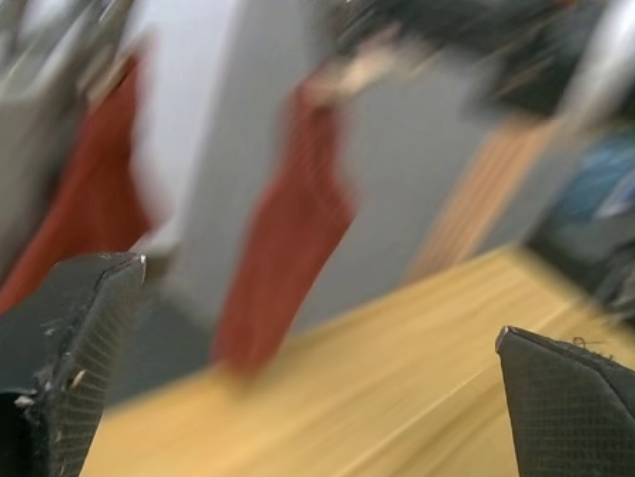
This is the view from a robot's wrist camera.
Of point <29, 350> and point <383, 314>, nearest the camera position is point <29, 350>.
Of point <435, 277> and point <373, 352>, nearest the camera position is point <373, 352>.
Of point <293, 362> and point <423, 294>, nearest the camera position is point <293, 362>.
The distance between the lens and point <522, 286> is 19.7 inches.
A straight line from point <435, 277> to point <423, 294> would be 1.3 inches long.
